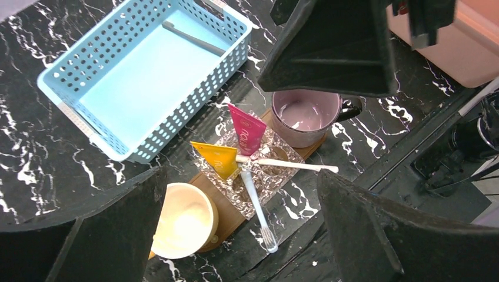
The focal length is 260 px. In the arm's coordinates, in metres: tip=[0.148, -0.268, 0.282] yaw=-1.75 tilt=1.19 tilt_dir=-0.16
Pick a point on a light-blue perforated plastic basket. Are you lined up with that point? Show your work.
Light-blue perforated plastic basket: at (134, 79)
Where the gripper would land if lowered vertically: (248, 200)
Gap right in the image ~ -0.218 m
Gap up in the image ~ 0.232 m
Image right, in the arm's axes = (cos(yaw), sin(yaw)) = (cos(-1.75), sin(-1.75)) = (-0.178, -0.984)
Image up, in the arm's axes = (-sin(yaw), cos(yaw)) = (0.984, -0.178)
Move = gap right * image right + gap up * image up = -0.218 * (-0.178, -0.984) + 0.232 * (0.984, -0.178) = (0.267, 0.173) m
Goal = tip + move = (0.148, -0.268) + (0.267, 0.173) = (0.415, -0.095) m
Distance to move = sqrt(0.267**2 + 0.173**2) = 0.318 m
Lined up (within 0.02 m)? 0.318 >= 0.02, so no
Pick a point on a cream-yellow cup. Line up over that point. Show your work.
Cream-yellow cup: at (188, 224)
Where the gripper would land if lowered vertically: (248, 200)
Gap right in the image ~ -0.068 m
Gap up in the image ~ -0.028 m
Image right, in the arm's axes = (cos(yaw), sin(yaw)) = (cos(-1.75), sin(-1.75)) = (-0.178, -0.984)
Image up, in the arm's axes = (-sin(yaw), cos(yaw)) = (0.984, -0.178)
Move = gap right * image right + gap up * image up = -0.068 * (-0.178, -0.984) + (-0.028) * (0.984, -0.178) = (-0.015, 0.072) m
Goal = tip + move = (0.148, -0.268) + (-0.015, 0.072) = (0.133, -0.196) m
Distance to move = sqrt((-0.015)**2 + 0.072**2) = 0.074 m
Lined up to begin with (within 0.02 m)? 0.074 >= 0.02, so no
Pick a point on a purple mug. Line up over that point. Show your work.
Purple mug: at (307, 110)
Where the gripper would land if lowered vertically: (248, 200)
Gap right in the image ~ 0.091 m
Gap up in the image ~ 0.145 m
Image right, in the arm's axes = (cos(yaw), sin(yaw)) = (cos(-1.75), sin(-1.75)) = (-0.178, -0.984)
Image up, in the arm's axes = (-sin(yaw), cos(yaw)) = (0.984, -0.178)
Move = gap right * image right + gap up * image up = 0.091 * (-0.178, -0.984) + 0.145 * (0.984, -0.178) = (0.126, -0.115) m
Goal = tip + move = (0.148, -0.268) + (0.126, -0.115) = (0.274, -0.383) m
Distance to move = sqrt(0.126**2 + (-0.115)**2) = 0.171 m
Lined up to begin with (within 0.02 m)? 0.171 >= 0.02, so no
